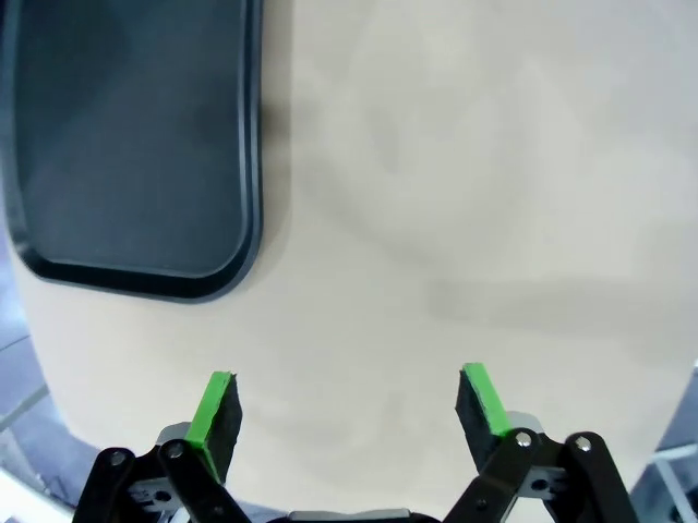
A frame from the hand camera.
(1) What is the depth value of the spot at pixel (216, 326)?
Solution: 25.1 cm
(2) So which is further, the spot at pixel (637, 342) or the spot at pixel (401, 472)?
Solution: The spot at pixel (401, 472)
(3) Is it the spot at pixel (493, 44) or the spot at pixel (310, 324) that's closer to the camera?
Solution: The spot at pixel (493, 44)
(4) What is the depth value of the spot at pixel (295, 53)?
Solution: 18.7 cm
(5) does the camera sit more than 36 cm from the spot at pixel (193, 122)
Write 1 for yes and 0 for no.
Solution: 0
